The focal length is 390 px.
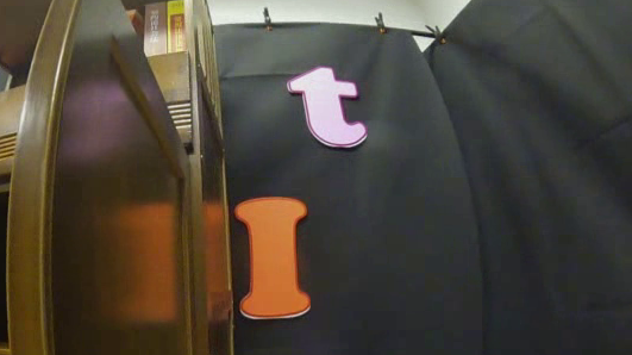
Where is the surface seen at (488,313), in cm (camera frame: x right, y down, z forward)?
(47.7, 35.2, 87.7)

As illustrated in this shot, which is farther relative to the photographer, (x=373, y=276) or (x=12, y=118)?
(x=373, y=276)

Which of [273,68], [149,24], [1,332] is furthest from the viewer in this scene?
[273,68]

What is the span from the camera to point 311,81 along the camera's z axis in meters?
1.080

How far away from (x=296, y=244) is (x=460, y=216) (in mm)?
447

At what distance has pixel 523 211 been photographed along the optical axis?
86.1cm

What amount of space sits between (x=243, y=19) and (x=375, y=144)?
80.7cm

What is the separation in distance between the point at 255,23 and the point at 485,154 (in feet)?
2.743

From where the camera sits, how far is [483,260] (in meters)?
0.933

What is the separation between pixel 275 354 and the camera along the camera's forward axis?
0.804 metres

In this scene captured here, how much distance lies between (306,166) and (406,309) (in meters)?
0.470

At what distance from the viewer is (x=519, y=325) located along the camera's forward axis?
2.585 feet

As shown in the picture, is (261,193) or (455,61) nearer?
(261,193)

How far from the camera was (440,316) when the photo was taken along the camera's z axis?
2.856 ft

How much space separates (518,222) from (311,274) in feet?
1.824

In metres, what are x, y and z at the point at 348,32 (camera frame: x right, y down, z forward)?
(0.141, -0.555, 1.209)

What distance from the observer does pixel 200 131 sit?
0.410m

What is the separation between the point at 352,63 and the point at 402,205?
1.673ft

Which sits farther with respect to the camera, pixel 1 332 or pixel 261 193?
pixel 261 193

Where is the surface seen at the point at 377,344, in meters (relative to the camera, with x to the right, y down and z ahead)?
(0.171, 0.436, 0.836)

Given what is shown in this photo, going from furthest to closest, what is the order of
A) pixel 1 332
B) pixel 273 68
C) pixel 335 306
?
1. pixel 273 68
2. pixel 335 306
3. pixel 1 332

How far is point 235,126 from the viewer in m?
1.000

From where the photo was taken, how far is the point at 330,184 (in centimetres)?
97.2
